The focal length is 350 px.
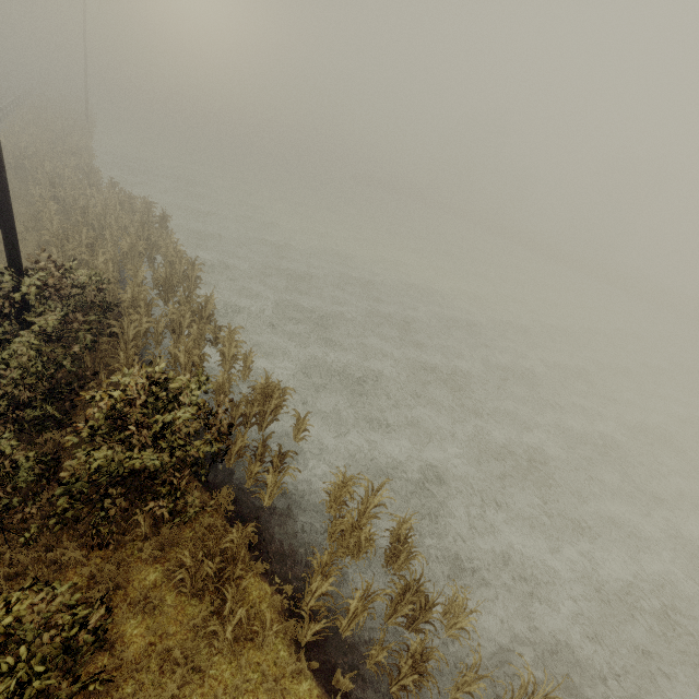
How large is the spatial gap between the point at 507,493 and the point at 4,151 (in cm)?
3338

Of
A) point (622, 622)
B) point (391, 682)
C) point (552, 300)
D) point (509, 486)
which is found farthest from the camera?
point (552, 300)

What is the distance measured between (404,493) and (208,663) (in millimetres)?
6208

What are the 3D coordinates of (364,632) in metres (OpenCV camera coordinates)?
(0.30, 5.85, 7.22)

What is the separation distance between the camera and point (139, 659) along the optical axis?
594cm

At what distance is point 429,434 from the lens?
42.7ft

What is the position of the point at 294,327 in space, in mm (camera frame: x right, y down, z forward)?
(-2629, -1067, 16656)

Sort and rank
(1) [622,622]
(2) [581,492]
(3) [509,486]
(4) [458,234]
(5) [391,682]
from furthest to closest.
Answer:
1. (4) [458,234]
2. (2) [581,492]
3. (3) [509,486]
4. (1) [622,622]
5. (5) [391,682]

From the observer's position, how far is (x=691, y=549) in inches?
467

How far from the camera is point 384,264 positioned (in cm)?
2922

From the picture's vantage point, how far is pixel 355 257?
2867 centimetres

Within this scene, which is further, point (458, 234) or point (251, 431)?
point (458, 234)

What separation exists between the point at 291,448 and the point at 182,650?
17.2 feet

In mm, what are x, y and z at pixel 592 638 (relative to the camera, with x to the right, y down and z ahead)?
(5899, 7013, 8484)

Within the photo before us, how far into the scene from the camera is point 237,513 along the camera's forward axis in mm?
8461

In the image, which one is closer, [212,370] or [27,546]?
[27,546]

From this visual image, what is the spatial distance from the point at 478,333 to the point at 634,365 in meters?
13.0

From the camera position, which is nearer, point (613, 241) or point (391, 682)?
point (391, 682)

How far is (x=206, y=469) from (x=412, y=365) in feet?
34.0

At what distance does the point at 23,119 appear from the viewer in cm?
2933

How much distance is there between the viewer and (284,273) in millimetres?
21609
